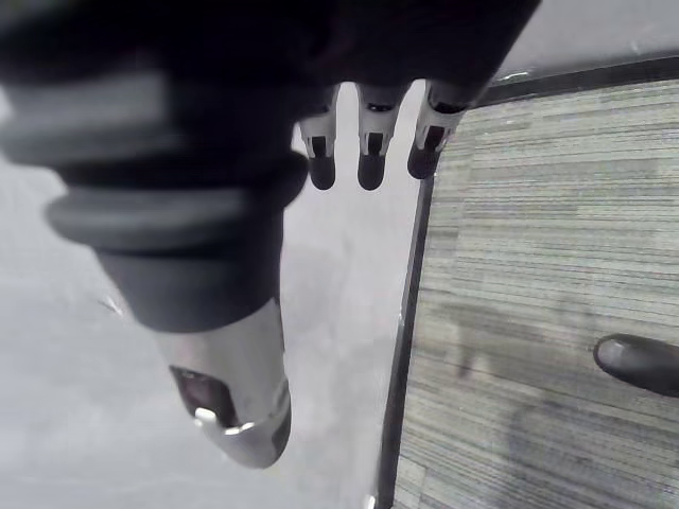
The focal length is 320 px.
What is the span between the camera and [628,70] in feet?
1.607

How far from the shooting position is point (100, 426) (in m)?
0.219

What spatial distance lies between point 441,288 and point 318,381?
1.064 ft

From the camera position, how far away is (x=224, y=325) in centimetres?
6.3

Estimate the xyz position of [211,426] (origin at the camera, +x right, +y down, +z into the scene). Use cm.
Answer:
(-2.8, 3.8, 7.4)

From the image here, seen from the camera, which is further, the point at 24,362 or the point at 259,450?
the point at 24,362

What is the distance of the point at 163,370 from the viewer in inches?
9.92

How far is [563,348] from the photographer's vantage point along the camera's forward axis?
49.5cm

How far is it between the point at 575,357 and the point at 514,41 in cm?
56.4

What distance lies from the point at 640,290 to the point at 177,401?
611mm

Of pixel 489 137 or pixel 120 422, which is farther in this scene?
pixel 489 137

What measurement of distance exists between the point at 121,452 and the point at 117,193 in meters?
0.265

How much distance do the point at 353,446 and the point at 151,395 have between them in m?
0.373

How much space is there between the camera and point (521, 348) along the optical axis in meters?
0.527

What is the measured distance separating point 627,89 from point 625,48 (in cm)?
7.3

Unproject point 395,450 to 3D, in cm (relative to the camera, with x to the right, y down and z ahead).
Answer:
(12.2, 35.0, 60.6)

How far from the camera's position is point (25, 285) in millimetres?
182

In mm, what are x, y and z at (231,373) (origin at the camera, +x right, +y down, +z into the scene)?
(-21, 23, 69)

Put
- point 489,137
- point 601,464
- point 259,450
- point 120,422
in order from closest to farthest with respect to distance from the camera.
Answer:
point 259,450 → point 120,422 → point 601,464 → point 489,137

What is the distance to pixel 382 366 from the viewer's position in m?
0.567

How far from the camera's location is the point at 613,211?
491 mm

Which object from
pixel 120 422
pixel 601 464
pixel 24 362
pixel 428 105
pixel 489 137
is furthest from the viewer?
pixel 489 137
